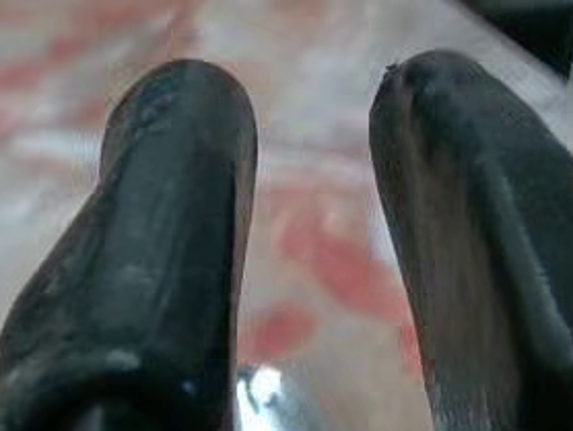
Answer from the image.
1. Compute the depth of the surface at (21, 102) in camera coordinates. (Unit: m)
0.360 meters.
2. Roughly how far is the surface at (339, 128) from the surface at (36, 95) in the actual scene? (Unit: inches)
5.2 inches.
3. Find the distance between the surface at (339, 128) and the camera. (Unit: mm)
356 millimeters.
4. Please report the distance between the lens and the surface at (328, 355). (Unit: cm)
23.4 centimeters.
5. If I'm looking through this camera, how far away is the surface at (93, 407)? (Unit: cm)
7.0 centimeters.
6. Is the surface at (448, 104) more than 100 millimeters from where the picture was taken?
No.
